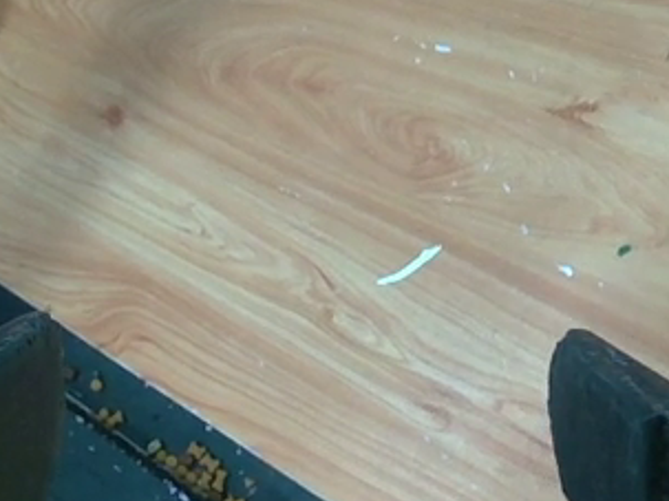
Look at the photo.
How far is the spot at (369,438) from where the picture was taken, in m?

0.423

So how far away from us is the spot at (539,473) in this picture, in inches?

15.2

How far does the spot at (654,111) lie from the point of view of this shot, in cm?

39.9

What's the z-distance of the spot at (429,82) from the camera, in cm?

45.1

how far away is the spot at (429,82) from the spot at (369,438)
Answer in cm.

16.8

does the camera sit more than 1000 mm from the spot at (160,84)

no

